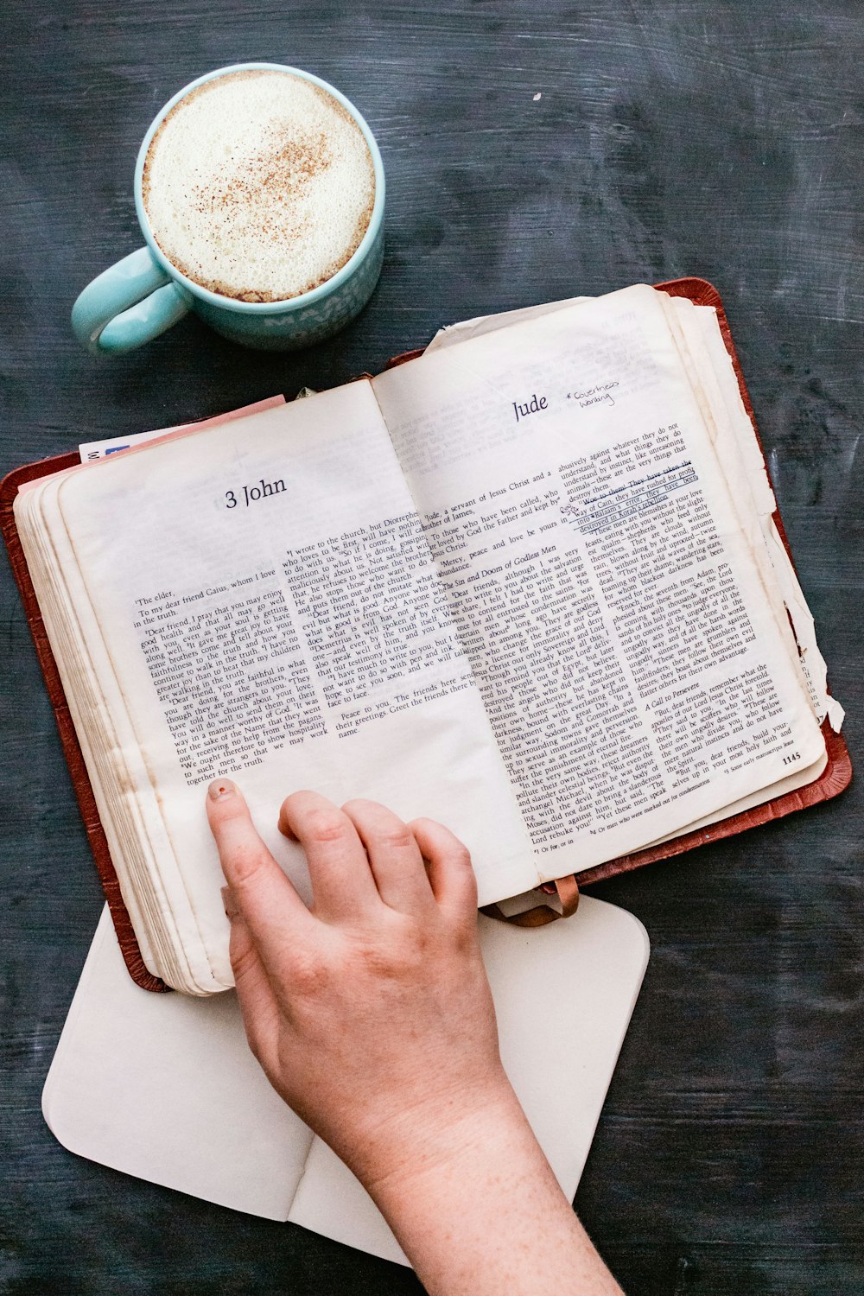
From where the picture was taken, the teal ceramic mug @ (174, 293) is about 17.3 inches away.
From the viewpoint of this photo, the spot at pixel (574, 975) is 20.2 inches away.
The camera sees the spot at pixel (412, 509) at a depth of 19.2 inches.
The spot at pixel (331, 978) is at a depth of 17.3 inches.
